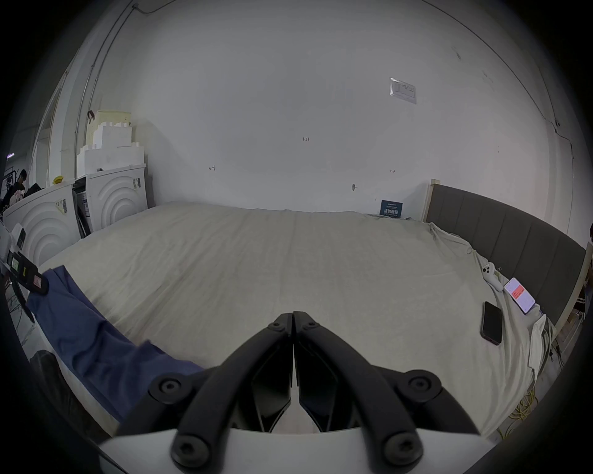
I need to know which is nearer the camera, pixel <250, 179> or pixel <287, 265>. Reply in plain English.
That's pixel <287, 265>.

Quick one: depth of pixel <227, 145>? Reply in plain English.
Looks like 1019 mm.

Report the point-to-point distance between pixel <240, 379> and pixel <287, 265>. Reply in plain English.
Roughly 440 mm.

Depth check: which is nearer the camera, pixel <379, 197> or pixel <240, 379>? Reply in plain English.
I'd say pixel <240, 379>.

